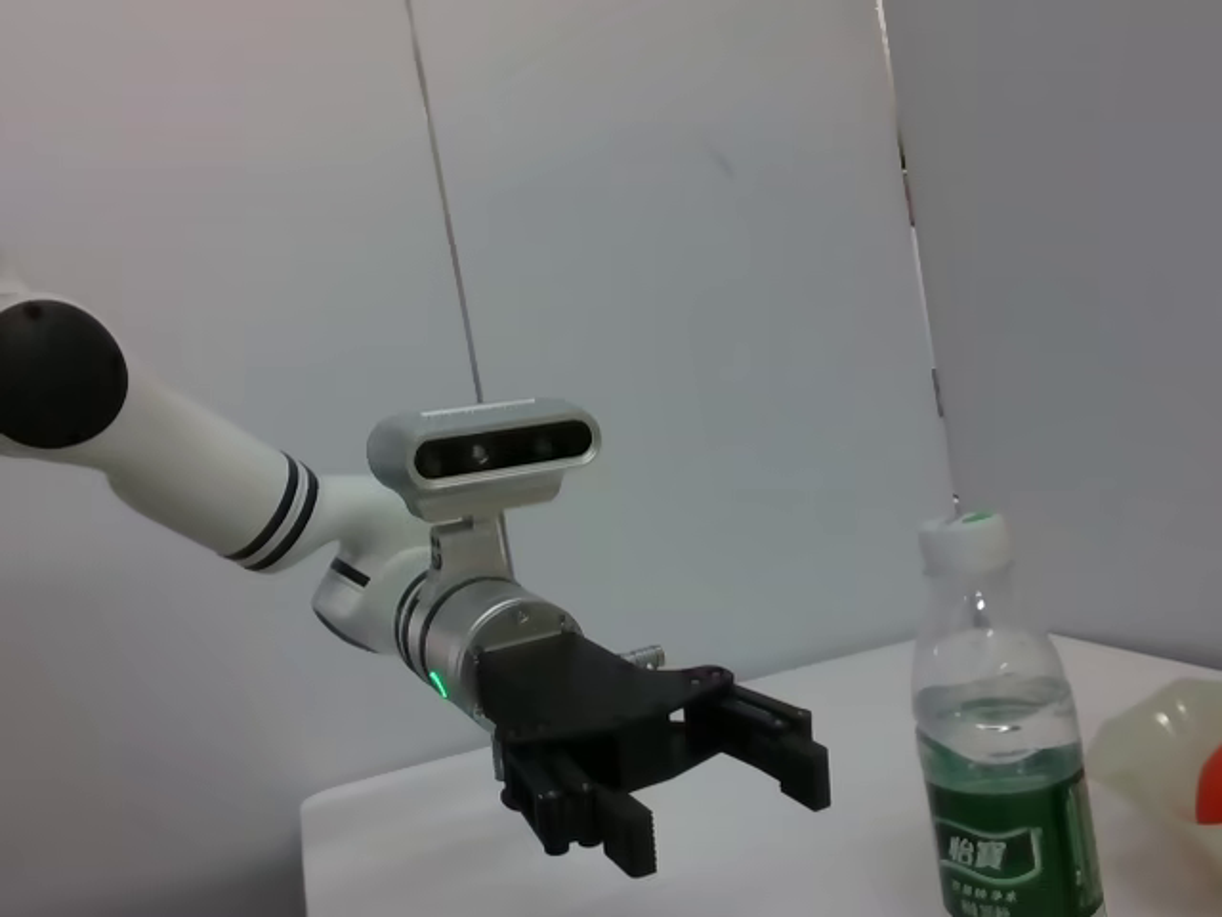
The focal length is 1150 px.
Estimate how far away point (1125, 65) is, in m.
0.770
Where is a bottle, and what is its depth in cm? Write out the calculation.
Position in the image: (995, 734)
Opposite edges: (917, 733), (1076, 709)
Size in the image = sqrt((1076 - 917)^2 + (733 - 709)^2) = 161 px
Physical size ≈ 5.8 cm
Depth = focal length * physical size / size in the image = 1150 * 5.8 / 161 = 41.4 cm
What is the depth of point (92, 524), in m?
0.797
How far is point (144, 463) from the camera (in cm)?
51.3
